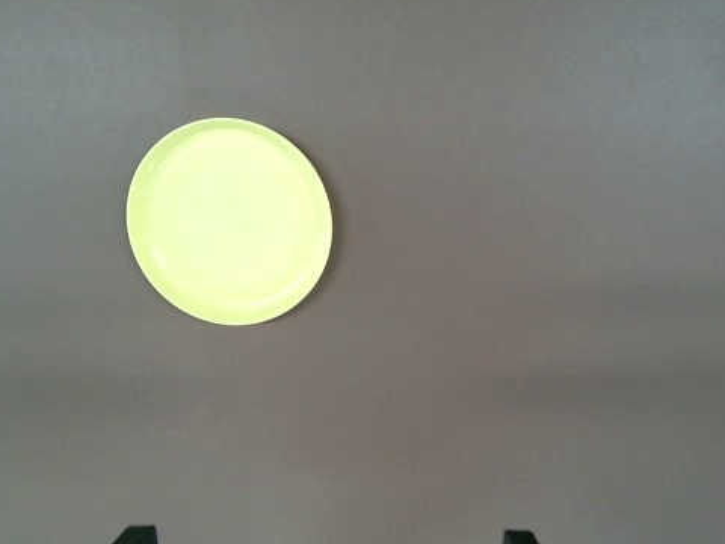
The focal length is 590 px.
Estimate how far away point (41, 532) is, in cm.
64.4
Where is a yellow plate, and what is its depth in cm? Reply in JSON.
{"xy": [228, 212], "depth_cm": 53.8}
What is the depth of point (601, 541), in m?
0.641
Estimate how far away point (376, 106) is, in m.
0.512
